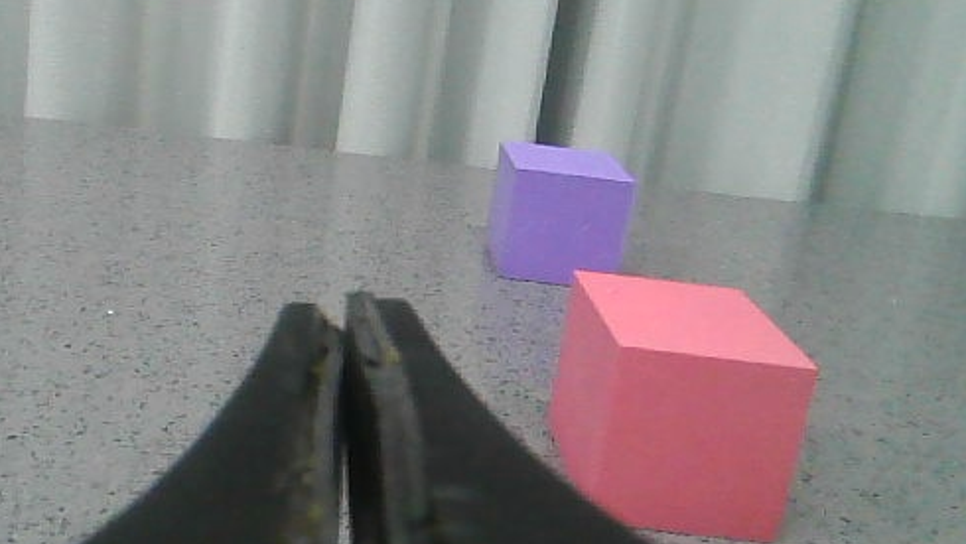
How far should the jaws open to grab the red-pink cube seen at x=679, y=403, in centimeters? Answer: 8.2
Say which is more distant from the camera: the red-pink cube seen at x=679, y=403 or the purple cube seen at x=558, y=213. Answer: purple cube
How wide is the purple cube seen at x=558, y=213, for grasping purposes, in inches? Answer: 2.7
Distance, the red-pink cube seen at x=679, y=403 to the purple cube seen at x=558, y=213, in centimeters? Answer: 20.3
